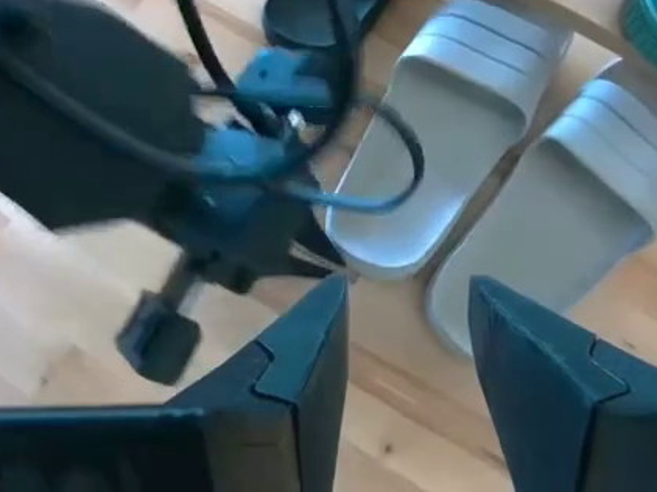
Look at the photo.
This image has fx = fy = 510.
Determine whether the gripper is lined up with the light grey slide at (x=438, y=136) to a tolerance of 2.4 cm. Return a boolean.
false
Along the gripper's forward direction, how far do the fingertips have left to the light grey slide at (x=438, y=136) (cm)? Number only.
25.4
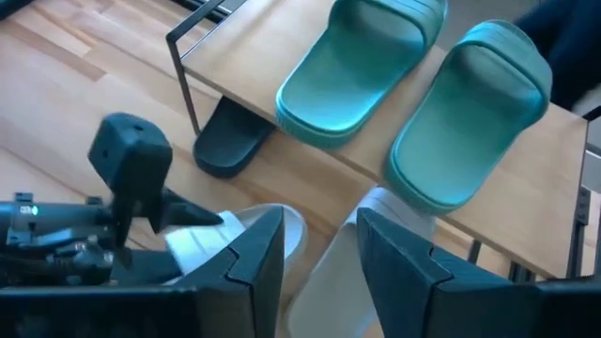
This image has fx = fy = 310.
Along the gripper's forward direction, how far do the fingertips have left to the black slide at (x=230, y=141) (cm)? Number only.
30.5
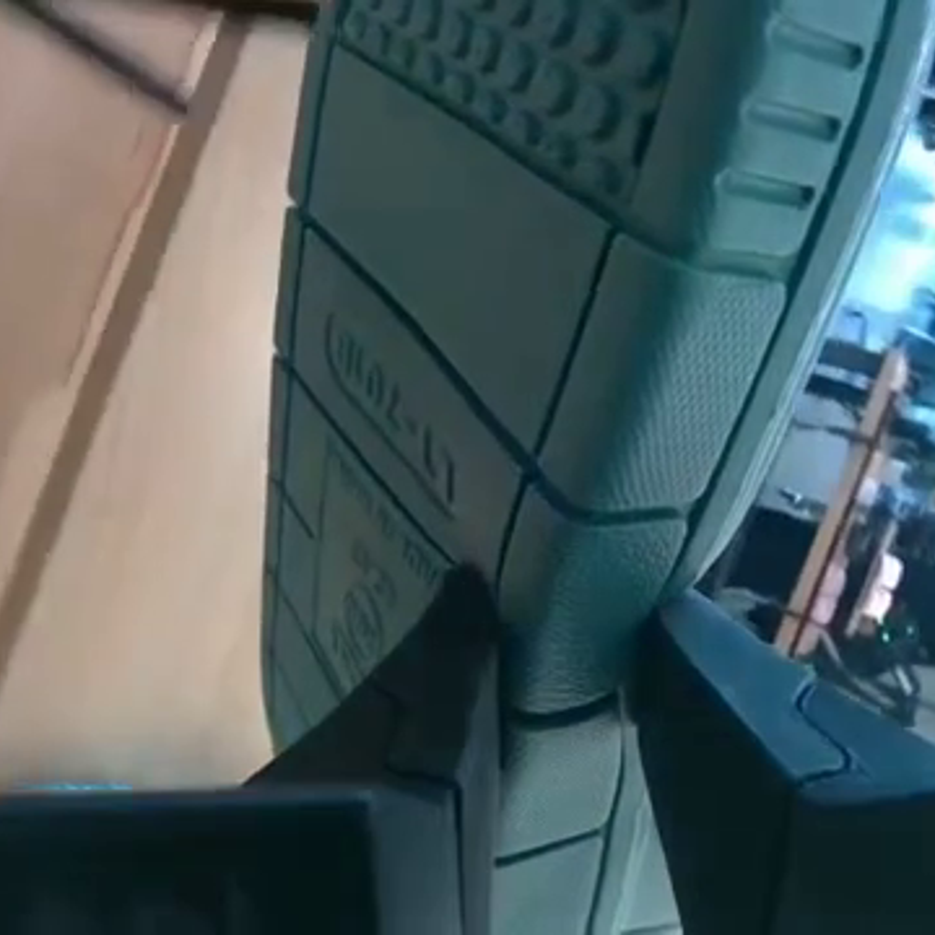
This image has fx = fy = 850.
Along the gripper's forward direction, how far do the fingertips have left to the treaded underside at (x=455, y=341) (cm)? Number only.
0.7
